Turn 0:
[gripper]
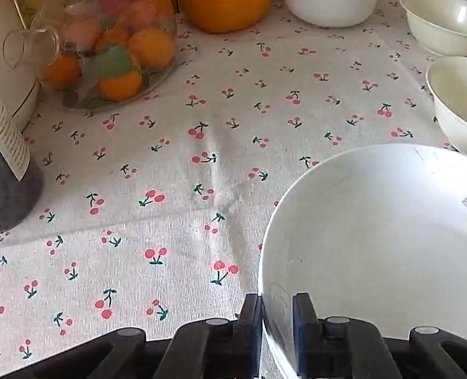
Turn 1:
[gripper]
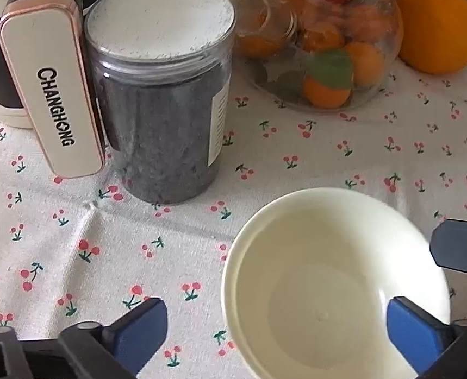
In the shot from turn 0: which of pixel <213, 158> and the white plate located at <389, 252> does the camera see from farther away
pixel <213, 158>

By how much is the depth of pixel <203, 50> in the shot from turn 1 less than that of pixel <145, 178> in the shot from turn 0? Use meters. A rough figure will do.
0.11 m

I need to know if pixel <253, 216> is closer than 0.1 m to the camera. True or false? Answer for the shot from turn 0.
false

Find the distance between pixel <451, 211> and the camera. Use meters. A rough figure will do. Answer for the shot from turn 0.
approx. 0.20 m

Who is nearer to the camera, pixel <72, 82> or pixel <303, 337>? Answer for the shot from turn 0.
pixel <303, 337>

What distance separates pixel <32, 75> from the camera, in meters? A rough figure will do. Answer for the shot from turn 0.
approx. 0.31 m

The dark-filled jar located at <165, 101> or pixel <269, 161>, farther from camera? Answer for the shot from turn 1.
pixel <269, 161>

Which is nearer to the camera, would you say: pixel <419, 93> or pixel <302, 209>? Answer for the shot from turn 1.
pixel <302, 209>

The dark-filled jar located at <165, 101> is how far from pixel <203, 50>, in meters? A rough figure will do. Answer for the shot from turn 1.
approx. 0.03 m

